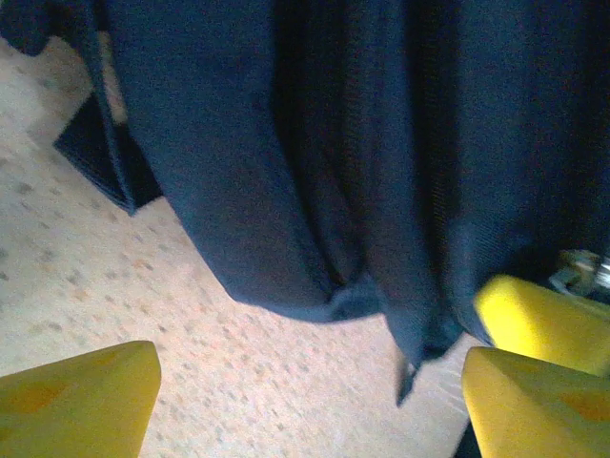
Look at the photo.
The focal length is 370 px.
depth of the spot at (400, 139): 10.5 cm.
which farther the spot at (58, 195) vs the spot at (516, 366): The spot at (58, 195).
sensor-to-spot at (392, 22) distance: 9.2 cm.
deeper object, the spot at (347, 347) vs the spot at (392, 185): The spot at (347, 347).
